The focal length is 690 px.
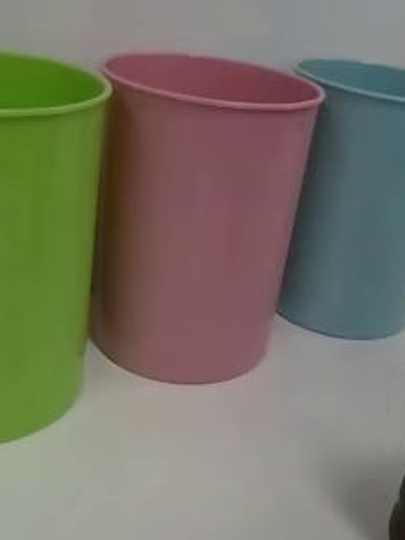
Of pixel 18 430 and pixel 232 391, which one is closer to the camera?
pixel 18 430

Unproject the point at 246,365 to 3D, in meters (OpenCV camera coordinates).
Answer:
(0.035, 0.074, 0.537)

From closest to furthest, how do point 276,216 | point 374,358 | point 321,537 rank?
point 321,537 < point 276,216 < point 374,358

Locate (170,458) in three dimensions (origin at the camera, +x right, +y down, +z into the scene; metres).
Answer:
(-0.020, 0.120, 0.444)

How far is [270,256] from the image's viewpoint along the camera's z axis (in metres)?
0.503

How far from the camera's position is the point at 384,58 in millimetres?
716

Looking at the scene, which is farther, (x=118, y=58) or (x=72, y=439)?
(x=118, y=58)

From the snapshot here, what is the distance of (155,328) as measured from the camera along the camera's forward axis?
504 millimetres

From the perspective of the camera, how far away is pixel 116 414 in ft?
1.564

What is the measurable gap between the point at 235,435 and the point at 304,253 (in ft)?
0.620

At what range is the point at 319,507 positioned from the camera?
16.42 inches

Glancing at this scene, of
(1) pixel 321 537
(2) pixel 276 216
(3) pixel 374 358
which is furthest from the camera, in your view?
(3) pixel 374 358

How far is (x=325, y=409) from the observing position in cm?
51.1

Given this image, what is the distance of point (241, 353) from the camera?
20.74 inches

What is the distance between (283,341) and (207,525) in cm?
22.9

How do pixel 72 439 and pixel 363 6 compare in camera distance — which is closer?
pixel 72 439

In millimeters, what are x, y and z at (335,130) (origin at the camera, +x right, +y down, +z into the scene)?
(107, -112, 543)

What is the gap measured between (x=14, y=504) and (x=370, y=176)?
1.152ft

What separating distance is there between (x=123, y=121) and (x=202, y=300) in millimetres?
135

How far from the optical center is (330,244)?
0.579 meters

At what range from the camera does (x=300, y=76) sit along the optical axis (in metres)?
0.580

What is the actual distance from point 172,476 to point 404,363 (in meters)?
0.245

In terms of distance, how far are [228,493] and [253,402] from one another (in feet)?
0.327
